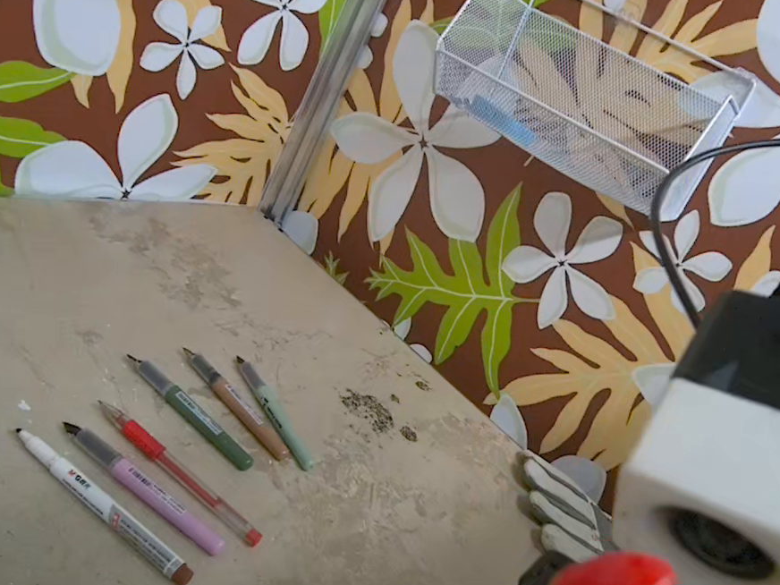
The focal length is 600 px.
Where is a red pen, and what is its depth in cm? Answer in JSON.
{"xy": [123, 420], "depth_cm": 39.2}
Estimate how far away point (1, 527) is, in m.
0.307
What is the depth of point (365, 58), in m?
0.791
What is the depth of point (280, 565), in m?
0.380
